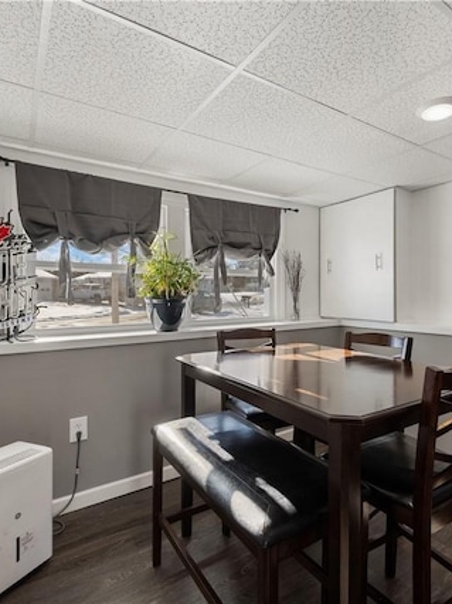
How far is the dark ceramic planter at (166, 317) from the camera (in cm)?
254.7
